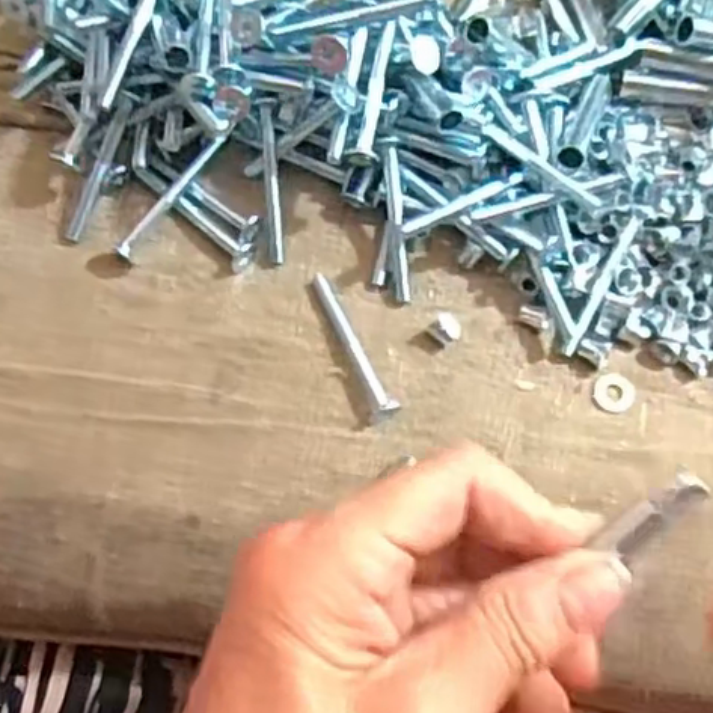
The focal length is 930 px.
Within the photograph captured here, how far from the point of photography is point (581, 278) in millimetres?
312

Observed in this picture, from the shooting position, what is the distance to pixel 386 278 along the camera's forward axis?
1.052ft

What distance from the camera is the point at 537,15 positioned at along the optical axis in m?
0.356

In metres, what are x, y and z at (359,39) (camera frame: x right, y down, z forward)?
(0.001, -0.106, 0.311)

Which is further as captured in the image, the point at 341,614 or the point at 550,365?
the point at 550,365

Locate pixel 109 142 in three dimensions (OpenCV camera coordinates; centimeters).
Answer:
(-8.5, -7.4, 32.2)

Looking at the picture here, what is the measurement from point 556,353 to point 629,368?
0.080ft

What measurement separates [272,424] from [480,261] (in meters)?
0.091

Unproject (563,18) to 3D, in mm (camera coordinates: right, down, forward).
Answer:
(78, -128, 352)

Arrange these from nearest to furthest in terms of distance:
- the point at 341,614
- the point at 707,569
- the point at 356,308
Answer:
the point at 341,614
the point at 707,569
the point at 356,308

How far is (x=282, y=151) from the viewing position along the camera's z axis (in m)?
0.319

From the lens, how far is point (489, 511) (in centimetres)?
21.7

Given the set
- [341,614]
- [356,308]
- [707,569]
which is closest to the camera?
[341,614]

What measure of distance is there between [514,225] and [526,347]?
0.138ft

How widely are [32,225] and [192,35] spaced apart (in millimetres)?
87

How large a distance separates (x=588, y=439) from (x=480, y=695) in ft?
0.399

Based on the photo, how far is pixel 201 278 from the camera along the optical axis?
1.060ft

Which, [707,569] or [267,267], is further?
[267,267]

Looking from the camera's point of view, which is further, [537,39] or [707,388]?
[537,39]

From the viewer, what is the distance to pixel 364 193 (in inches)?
12.81

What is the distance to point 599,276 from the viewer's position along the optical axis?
0.312 metres

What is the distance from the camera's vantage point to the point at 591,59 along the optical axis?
1.110 feet

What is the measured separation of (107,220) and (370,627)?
0.189 metres
